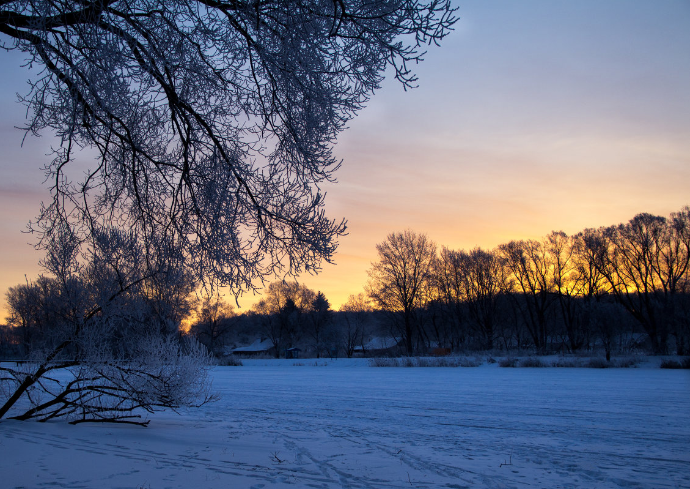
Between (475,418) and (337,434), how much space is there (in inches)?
114

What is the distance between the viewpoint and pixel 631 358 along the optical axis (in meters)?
20.7

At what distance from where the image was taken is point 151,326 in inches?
283

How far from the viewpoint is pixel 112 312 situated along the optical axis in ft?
22.0

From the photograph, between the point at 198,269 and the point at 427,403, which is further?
the point at 427,403

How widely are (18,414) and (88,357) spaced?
6.87ft

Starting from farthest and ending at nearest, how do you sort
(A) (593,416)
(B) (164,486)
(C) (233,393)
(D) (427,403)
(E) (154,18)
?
(C) (233,393)
(D) (427,403)
(A) (593,416)
(E) (154,18)
(B) (164,486)

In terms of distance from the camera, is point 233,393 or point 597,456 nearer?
point 597,456

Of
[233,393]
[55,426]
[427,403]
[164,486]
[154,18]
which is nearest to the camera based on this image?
[164,486]

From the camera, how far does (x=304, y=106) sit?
17.8 feet

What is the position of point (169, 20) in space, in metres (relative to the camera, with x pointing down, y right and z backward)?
(-2.50, -1.96, -4.74)

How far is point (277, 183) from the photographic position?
17.5ft

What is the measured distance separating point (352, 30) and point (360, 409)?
7.35m

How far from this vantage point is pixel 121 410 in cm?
686

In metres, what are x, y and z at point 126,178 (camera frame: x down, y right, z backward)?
(-0.91, -3.01, -5.84)

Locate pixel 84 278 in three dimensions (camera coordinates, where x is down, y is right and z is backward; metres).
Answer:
(0.54, -4.10, -6.64)

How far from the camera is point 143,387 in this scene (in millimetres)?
6613

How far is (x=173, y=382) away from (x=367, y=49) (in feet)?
18.6

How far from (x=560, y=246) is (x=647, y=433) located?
42.7 m

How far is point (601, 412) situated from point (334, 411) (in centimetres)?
521

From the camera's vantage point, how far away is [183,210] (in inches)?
219

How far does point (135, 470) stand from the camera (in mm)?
4340

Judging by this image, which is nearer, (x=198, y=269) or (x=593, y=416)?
(x=198, y=269)
